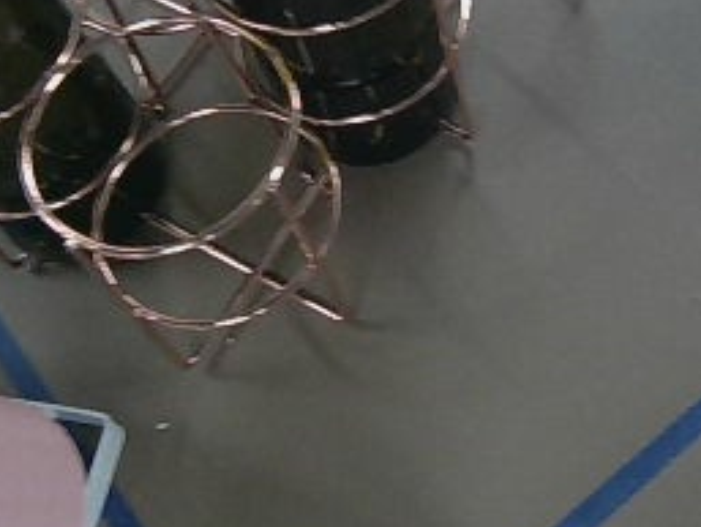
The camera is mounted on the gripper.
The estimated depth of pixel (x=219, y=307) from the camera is 484 mm.
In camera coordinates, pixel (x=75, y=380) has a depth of 484 mm.
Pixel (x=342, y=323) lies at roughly 473 mm from the camera.
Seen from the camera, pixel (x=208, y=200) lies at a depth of 504 mm.
